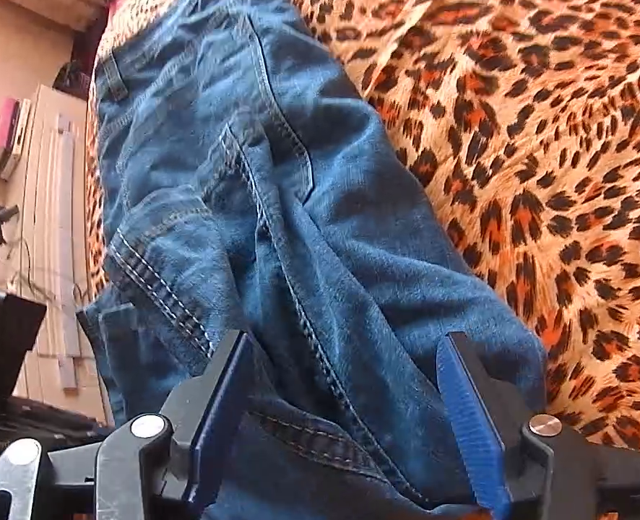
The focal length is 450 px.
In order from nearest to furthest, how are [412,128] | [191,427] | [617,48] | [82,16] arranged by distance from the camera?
1. [191,427]
2. [617,48]
3. [412,128]
4. [82,16]

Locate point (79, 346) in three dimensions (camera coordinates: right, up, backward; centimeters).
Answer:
(-86.1, -32.2, -140.7)

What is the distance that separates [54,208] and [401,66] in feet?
5.888

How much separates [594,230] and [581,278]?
0.063 feet

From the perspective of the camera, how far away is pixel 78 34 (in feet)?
8.521

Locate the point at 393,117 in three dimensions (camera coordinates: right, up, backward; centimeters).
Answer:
(3.6, 7.0, -20.8)

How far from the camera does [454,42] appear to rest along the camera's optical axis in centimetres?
19.2

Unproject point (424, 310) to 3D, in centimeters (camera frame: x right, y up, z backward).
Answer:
(3.6, -1.8, -15.1)

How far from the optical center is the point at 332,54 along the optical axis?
237 millimetres

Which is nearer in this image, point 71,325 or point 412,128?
point 412,128

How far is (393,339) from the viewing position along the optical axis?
0.146 m

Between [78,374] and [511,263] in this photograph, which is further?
[78,374]

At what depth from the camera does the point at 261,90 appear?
21.8 cm

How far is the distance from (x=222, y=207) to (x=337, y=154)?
2.52 inches

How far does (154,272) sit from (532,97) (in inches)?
7.22

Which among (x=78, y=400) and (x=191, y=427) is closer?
(x=191, y=427)

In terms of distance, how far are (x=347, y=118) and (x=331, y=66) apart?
0.132 feet

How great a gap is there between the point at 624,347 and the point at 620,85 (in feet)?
0.342

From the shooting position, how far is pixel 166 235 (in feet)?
0.648

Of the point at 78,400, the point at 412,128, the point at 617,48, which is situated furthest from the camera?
the point at 78,400

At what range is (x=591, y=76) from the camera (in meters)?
0.149

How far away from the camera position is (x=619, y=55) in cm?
14.1

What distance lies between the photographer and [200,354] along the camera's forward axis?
0.174 m
